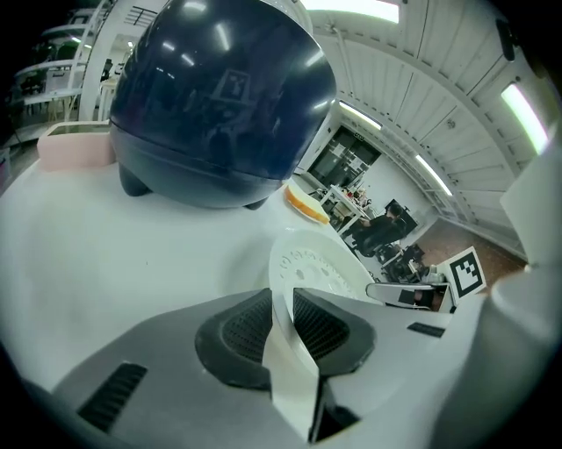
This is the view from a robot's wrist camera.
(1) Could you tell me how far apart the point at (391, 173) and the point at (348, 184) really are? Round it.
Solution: ~2.99 m
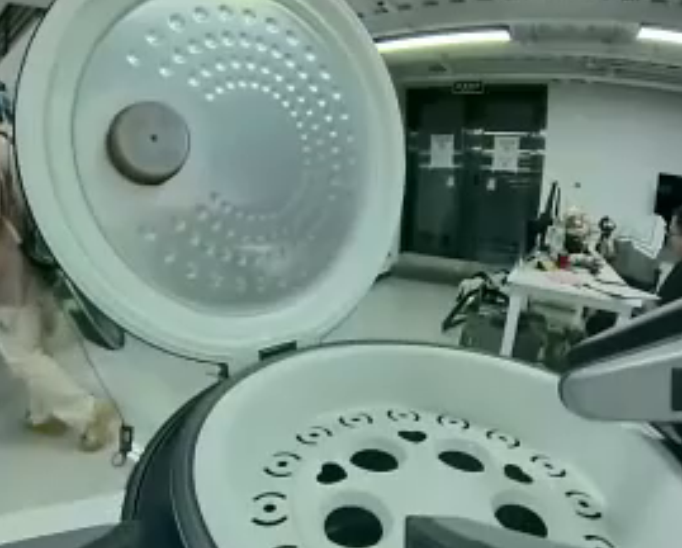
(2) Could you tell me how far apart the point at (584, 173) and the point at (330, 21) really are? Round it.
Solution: ~4.89 m
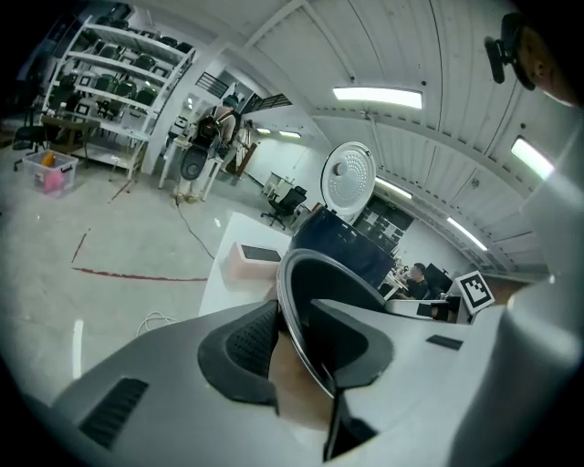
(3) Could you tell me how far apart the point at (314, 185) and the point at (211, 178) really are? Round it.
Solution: ~2.71 m
